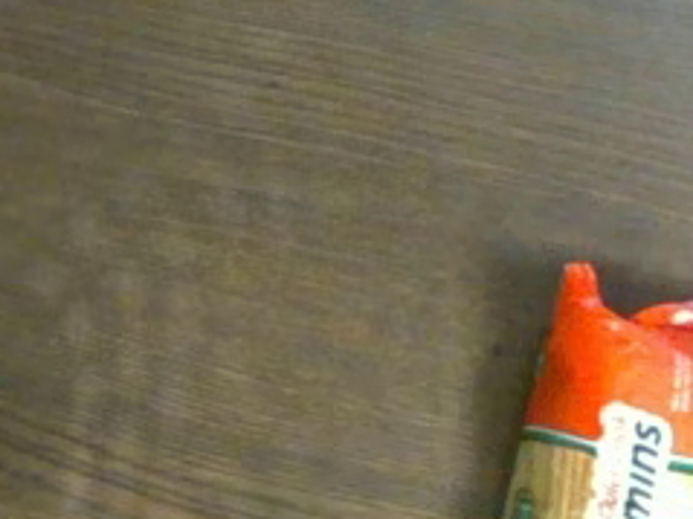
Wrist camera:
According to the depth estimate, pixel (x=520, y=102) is 42.7 centimeters from the camera.
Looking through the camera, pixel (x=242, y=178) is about 40.8 centimeters away.
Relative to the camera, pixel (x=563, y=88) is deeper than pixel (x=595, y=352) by 8.1 centimeters.
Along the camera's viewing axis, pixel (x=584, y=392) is 34.7 centimeters out.
